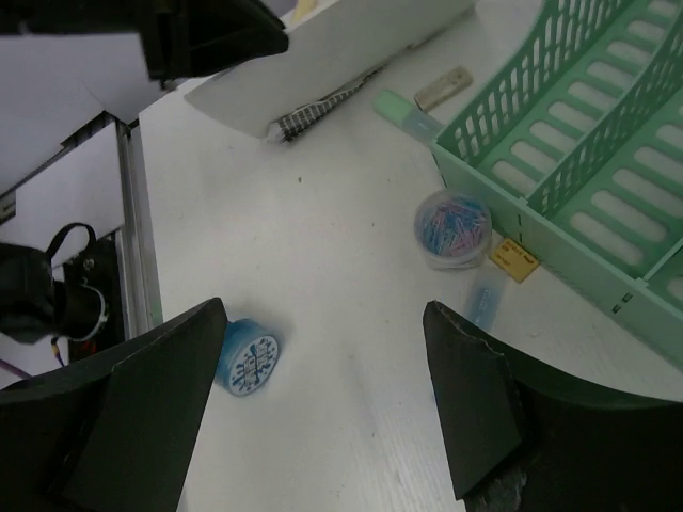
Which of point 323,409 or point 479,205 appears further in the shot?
point 323,409

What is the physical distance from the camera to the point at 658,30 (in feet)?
1.127

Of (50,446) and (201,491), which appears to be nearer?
(50,446)

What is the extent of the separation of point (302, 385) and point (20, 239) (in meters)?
0.548

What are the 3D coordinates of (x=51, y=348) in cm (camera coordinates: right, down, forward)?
(-38.2, 11.3, 54.4)

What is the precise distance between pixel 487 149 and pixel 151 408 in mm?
347

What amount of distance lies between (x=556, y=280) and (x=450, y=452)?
254mm

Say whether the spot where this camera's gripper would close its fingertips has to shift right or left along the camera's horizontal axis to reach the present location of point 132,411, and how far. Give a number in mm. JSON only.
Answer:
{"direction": "left", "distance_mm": 37}

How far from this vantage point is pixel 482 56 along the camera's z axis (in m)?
0.408

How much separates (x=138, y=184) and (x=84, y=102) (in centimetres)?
15.6

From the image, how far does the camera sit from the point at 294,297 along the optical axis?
416 mm

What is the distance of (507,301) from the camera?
1.100 feet

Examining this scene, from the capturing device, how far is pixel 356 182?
425 mm

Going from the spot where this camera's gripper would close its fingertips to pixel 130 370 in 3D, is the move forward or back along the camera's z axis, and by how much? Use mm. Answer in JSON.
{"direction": "back", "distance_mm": 64}

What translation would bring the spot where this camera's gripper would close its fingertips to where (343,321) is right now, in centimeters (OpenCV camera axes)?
(0.7, 3.8, 23.9)

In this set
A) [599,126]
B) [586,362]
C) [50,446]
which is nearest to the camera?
[50,446]

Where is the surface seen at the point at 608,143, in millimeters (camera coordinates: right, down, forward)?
(196, -87, 303)

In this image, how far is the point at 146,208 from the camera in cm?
55.9

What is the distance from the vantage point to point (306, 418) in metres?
0.374

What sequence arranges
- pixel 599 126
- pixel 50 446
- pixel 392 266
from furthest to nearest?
pixel 392 266 → pixel 599 126 → pixel 50 446

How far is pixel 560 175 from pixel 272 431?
0.320 meters

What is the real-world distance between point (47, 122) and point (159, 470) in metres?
0.699

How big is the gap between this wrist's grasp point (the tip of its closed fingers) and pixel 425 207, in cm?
20.9

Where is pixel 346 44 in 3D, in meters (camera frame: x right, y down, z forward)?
(0.004, -0.184, 0.351)

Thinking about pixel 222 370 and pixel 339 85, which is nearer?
pixel 222 370

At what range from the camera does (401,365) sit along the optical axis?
355 millimetres

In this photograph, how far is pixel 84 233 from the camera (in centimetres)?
57.7
